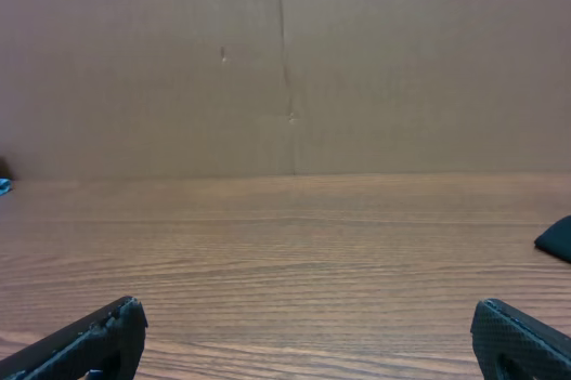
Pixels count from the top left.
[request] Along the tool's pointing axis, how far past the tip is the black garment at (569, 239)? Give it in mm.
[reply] 266
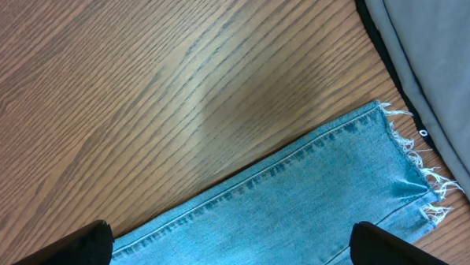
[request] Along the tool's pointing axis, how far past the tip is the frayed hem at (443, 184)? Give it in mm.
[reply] 161
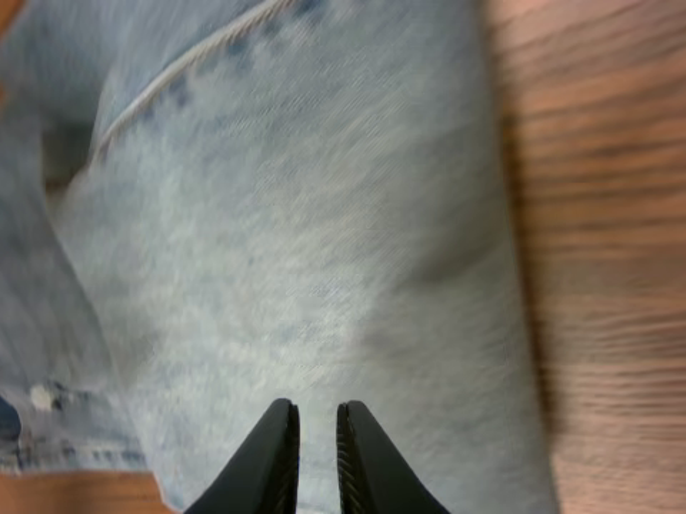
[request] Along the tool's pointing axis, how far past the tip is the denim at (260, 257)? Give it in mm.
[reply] 66
